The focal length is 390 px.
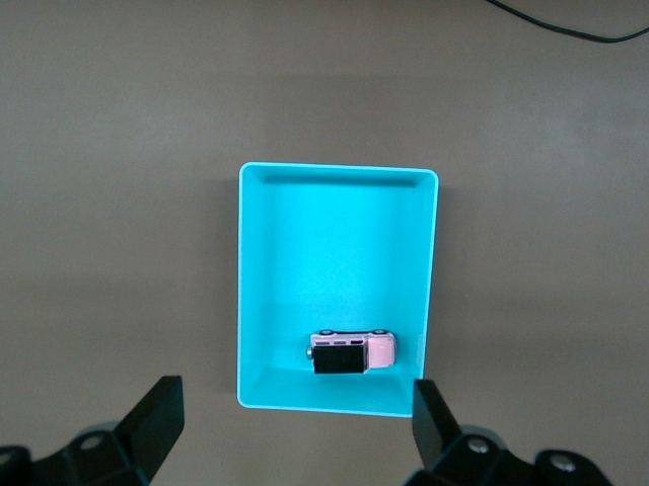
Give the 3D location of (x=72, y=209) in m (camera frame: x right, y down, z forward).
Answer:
(-0.382, -0.053, 0.583)

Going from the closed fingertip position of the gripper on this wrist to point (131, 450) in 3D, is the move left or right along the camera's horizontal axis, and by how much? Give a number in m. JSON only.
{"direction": "left", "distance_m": 0.046}

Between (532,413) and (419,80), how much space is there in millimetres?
516

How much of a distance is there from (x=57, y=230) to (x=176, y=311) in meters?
0.218

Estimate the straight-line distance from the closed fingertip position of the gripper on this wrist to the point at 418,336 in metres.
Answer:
0.353

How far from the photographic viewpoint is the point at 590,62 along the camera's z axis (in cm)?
52.5

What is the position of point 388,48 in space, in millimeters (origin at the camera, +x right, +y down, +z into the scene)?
(85, -270, 535)

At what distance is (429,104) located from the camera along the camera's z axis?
541mm

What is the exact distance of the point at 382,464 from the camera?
60.5cm

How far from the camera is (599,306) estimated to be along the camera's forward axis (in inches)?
22.11

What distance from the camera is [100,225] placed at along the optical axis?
584 mm

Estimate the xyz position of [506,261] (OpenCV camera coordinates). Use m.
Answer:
(0.257, 0.025, 0.561)

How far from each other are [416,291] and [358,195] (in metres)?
0.157

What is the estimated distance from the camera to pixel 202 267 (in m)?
0.584

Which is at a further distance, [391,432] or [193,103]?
[391,432]

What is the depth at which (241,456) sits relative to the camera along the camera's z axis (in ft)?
2.020

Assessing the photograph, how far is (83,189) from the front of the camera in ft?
1.900

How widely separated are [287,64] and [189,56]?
140 millimetres

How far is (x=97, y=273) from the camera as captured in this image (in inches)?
23.35

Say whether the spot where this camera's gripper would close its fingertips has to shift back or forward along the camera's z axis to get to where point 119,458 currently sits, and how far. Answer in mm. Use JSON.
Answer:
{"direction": "back", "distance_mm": 61}

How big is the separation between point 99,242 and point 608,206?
0.740 metres

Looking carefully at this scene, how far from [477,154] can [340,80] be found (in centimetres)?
21.7

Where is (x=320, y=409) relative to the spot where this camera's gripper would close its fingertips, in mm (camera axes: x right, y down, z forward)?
(3, 152, 337)
